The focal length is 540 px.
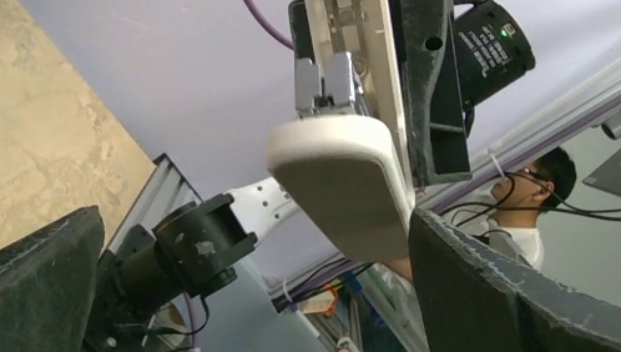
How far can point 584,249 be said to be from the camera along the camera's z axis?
2737 millimetres

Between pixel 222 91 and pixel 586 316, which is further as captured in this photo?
pixel 222 91

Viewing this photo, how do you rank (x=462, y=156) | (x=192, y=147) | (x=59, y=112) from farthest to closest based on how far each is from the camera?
(x=192, y=147), (x=59, y=112), (x=462, y=156)

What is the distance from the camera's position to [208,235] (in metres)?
0.515

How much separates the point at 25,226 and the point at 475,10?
1.439 ft

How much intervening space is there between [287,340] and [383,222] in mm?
758

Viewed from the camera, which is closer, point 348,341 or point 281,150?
point 281,150

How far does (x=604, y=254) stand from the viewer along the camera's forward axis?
2.747 metres

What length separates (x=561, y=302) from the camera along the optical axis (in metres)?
0.088

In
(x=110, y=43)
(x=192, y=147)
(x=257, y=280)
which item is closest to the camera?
(x=110, y=43)

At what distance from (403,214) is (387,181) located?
0.083 ft

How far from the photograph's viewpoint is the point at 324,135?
0.117m

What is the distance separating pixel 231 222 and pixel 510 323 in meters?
0.459

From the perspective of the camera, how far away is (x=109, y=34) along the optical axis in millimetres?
753

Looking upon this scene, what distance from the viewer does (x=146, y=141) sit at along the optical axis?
82.5 cm

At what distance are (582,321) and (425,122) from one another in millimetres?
129

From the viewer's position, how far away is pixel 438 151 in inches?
10.10

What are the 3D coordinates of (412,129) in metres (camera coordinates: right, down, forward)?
(0.037, -0.017, 0.197)

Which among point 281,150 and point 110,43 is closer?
point 281,150

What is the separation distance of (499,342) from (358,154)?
0.151 ft

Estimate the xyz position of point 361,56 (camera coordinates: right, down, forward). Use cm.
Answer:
(1.8, -4.2, 18.8)

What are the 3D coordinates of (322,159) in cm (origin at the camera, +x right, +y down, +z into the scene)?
(0.2, -0.4, 11.9)

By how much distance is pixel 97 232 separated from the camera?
142 mm
